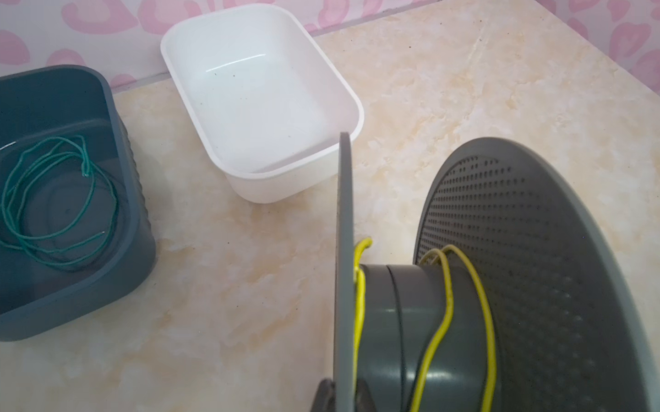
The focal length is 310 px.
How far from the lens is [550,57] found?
19.81 inches

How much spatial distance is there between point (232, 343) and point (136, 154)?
0.782 feet

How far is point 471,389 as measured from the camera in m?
0.110

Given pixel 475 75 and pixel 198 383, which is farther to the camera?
pixel 475 75

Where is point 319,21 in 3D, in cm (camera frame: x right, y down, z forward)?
(-1.7, -28.4, 52.4)

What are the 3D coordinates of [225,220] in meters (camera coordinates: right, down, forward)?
(-0.110, 0.016, 0.330)

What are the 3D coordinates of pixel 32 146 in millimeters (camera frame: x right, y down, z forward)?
(-331, -61, 359)

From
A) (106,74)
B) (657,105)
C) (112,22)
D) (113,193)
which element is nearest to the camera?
(113,193)

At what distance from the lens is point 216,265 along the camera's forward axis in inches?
12.04

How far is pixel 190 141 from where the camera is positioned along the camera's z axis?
0.380 metres

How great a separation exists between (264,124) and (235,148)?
0.049 m

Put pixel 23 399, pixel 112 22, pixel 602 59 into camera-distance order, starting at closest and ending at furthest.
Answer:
pixel 23 399 → pixel 112 22 → pixel 602 59

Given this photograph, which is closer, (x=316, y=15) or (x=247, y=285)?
(x=247, y=285)

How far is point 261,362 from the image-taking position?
26.5cm

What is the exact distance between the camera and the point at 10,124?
1.129 ft

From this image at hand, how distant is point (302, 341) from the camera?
0.902 feet

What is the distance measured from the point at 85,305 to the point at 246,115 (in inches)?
9.91

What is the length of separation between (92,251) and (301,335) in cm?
21.8

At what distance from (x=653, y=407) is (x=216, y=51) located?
1.571 feet

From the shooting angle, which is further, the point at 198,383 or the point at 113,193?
the point at 113,193

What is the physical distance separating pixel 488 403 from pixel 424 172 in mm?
295

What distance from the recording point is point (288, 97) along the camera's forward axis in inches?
16.66

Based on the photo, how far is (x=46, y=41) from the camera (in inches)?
14.83
